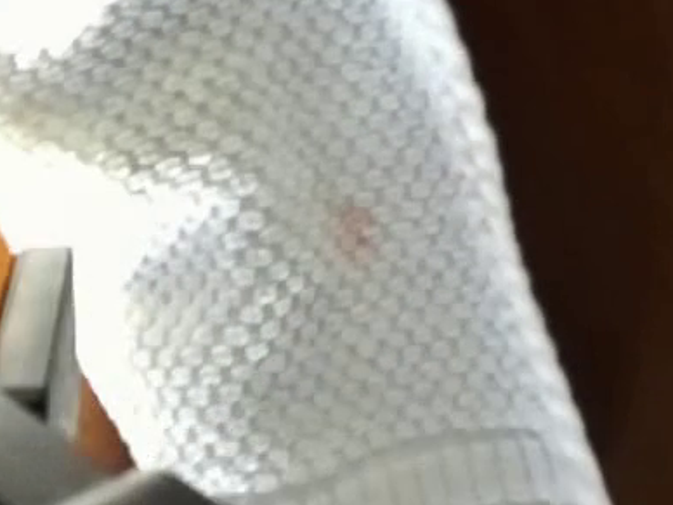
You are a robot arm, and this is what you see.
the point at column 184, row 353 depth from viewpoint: 10 inches.
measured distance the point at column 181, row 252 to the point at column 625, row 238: 4 inches.
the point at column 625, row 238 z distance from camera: 11 inches.
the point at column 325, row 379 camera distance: 10 inches.
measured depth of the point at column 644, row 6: 10 inches.
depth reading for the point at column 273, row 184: 9 inches.
